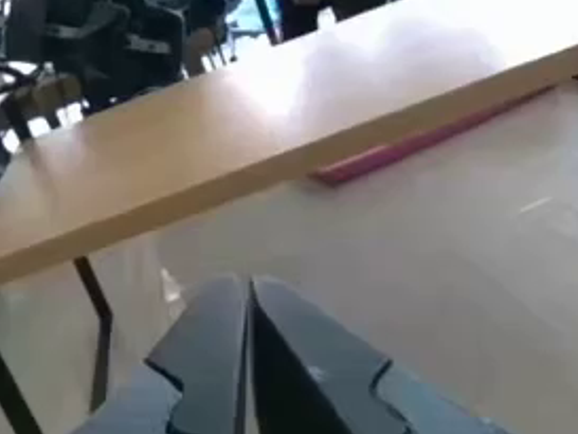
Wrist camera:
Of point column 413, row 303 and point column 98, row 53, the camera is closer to point column 413, row 303.
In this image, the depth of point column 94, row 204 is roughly 28 cm.
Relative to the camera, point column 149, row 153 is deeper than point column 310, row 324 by 24 cm.
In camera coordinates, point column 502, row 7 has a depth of 36 cm.
